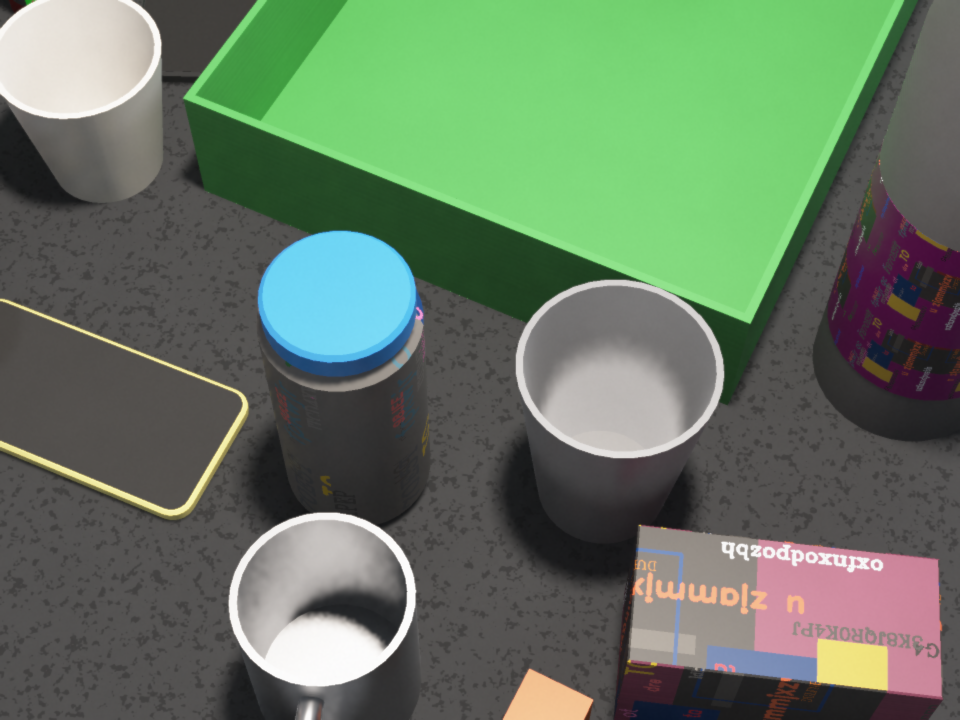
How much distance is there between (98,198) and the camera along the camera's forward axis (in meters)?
0.847

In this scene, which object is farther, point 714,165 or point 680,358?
point 714,165

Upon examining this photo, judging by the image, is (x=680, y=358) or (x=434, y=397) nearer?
(x=680, y=358)

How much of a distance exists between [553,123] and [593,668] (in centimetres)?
31.2

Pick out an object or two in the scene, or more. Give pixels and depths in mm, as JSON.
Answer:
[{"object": "cup", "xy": [84, 76], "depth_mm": 854}, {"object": "box", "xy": [776, 631], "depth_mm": 647}]

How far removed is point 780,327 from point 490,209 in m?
0.164

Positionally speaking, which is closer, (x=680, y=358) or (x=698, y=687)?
(x=698, y=687)

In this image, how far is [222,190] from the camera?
847mm

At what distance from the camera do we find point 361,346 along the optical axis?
626 millimetres

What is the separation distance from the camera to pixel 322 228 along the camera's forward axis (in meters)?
0.831

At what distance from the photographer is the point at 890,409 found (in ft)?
2.487

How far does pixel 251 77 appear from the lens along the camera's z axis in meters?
0.845

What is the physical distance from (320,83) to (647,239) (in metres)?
0.206

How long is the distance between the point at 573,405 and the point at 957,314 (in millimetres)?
180

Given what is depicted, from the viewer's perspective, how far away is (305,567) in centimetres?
68.8

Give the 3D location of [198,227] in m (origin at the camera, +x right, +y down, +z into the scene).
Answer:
(-0.149, -0.070, 0.843)

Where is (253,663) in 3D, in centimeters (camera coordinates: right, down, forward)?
(-8.9, 11.9, 62.5)

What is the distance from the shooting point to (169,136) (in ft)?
2.871
